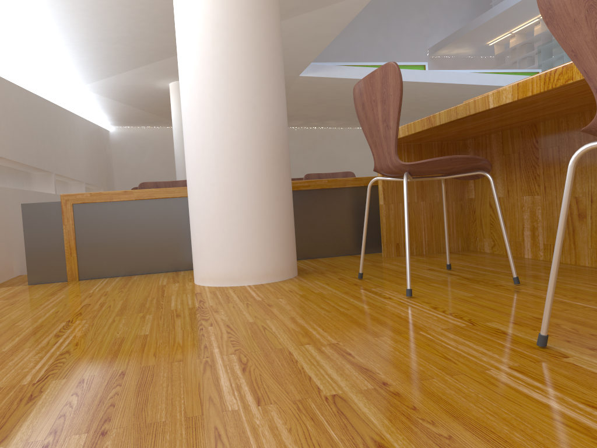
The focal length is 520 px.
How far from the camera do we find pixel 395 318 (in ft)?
4.17

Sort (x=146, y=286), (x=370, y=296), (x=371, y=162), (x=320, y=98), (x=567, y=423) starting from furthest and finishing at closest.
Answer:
(x=371, y=162) > (x=320, y=98) > (x=146, y=286) > (x=370, y=296) > (x=567, y=423)

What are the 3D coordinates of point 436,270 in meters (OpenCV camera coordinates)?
(0.54, 0.18, 2.01)

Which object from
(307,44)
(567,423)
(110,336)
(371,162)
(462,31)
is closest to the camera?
(567,423)

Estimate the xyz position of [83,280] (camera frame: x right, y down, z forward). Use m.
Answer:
(-1.02, 0.27, 2.44)

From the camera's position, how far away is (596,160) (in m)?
1.80

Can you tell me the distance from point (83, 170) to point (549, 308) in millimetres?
8557

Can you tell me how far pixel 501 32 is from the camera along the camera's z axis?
505 inches

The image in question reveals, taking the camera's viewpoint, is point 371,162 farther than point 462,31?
Yes

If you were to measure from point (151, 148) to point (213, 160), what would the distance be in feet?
38.2

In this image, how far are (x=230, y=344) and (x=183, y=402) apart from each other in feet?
1.06

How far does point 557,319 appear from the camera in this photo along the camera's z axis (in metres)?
1.16

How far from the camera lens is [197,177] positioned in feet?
6.50

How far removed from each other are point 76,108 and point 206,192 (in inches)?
316

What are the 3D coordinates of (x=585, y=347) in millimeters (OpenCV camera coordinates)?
(525, 226, 948)

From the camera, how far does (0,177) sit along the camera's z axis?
16.6 ft

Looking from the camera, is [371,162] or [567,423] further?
[371,162]

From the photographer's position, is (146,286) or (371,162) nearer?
(146,286)

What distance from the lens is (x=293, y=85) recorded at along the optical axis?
32.1ft

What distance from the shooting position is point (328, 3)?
6346 millimetres

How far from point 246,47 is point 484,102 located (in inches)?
34.5

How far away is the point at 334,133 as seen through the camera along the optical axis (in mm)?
14051

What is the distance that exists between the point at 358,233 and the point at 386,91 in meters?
1.28
